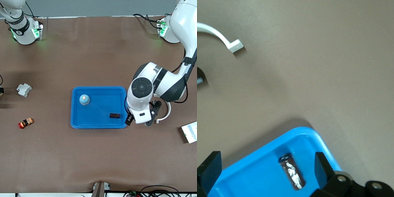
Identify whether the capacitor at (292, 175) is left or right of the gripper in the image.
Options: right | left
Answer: right
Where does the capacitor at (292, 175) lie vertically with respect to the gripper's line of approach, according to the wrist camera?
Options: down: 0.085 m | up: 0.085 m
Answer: down: 0.085 m
